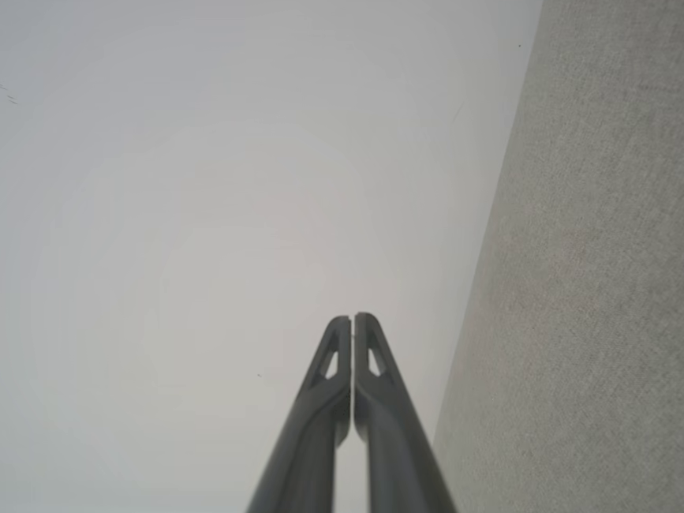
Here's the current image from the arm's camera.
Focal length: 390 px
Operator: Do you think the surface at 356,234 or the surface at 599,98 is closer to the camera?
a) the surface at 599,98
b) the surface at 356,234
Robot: a)
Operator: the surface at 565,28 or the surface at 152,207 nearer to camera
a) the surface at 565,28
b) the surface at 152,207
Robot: a)
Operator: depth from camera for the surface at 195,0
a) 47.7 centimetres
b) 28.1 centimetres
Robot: a)
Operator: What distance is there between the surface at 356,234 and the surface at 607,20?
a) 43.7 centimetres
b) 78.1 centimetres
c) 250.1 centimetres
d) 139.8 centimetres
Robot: a)
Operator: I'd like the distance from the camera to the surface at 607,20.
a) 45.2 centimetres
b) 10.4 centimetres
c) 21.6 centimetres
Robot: c)
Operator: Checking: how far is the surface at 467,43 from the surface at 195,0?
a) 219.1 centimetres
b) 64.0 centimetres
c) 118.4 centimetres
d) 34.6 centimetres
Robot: d)
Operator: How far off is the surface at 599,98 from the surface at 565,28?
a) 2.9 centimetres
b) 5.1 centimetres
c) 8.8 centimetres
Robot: c)
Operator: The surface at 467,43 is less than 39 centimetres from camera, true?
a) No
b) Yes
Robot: a)
